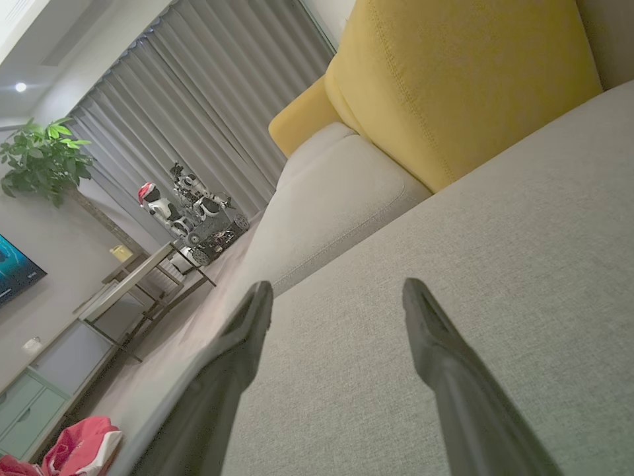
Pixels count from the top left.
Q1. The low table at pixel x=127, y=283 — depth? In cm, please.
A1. The camera is 210.8 cm from the low table at pixel x=127, y=283.

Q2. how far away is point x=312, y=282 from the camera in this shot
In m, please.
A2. Somewhere near 0.476 m.

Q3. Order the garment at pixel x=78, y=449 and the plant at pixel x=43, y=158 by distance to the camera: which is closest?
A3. That's the garment.

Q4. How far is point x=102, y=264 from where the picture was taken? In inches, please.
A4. That's 129.1 in.

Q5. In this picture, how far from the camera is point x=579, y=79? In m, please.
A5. 0.513 m, roughly.

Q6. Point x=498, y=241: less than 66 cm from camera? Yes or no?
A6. Yes.

